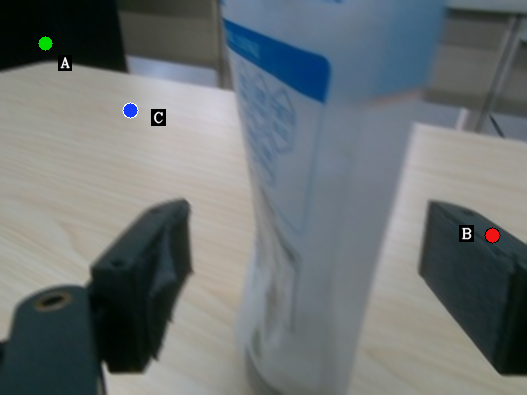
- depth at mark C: 0.46 meters
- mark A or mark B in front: Mark B
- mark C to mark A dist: 0.88 meters
